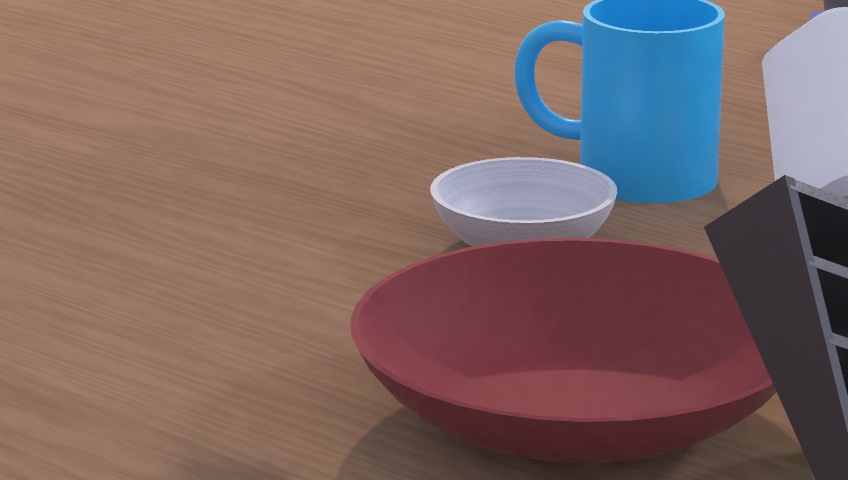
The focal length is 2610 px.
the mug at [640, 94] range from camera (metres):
1.22
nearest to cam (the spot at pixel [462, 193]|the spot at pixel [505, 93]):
spot at pixel [462, 193]
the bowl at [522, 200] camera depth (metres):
1.22
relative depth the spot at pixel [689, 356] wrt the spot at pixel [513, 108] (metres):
-0.32
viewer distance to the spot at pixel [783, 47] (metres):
0.69
